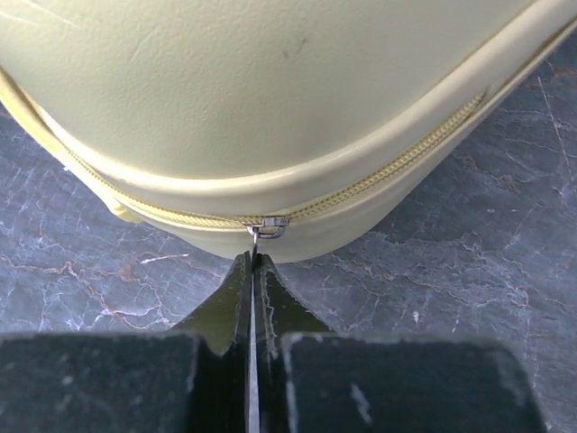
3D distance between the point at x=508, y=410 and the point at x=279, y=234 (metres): 0.12
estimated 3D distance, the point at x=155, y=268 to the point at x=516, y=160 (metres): 0.23
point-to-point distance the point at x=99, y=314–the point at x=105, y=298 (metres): 0.01
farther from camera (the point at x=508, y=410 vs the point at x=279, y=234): point at x=279, y=234
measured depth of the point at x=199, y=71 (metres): 0.10
